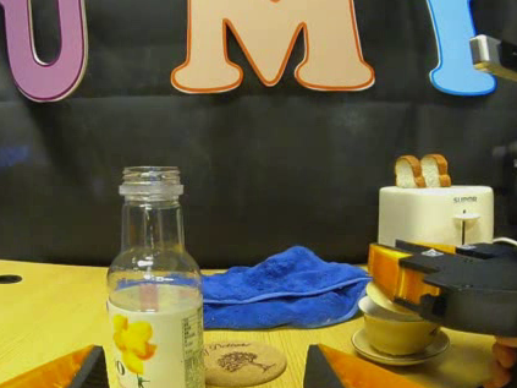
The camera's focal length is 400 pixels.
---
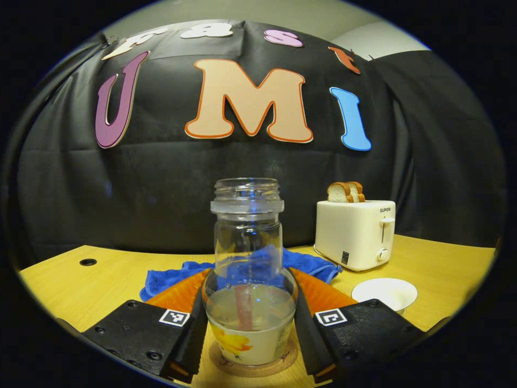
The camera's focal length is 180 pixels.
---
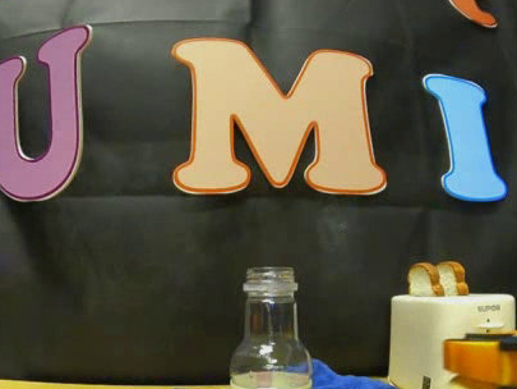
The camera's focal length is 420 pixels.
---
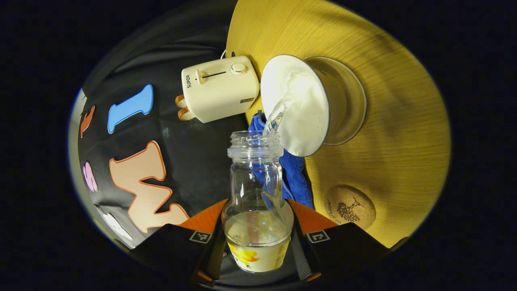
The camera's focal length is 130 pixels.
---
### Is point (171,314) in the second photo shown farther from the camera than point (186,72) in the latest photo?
no

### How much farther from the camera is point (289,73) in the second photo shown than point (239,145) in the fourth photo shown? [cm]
31.3cm

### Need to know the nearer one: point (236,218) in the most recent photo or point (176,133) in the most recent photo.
point (236,218) in the most recent photo

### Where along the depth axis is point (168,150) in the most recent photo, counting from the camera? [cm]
35.6cm

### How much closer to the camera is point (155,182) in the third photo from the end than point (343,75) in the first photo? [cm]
24.3cm

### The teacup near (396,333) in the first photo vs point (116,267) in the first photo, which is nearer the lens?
point (116,267) in the first photo

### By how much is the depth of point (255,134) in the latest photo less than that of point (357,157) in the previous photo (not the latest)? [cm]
55.6cm

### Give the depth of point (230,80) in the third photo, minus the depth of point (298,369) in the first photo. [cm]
32.5cm

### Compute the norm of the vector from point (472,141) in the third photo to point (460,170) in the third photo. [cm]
7.6cm

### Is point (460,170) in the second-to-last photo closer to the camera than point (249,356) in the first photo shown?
no

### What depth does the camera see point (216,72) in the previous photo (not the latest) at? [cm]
64.9cm

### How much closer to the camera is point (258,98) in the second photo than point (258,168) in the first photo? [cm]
24.1cm

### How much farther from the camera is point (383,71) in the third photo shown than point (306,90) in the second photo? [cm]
26.9cm

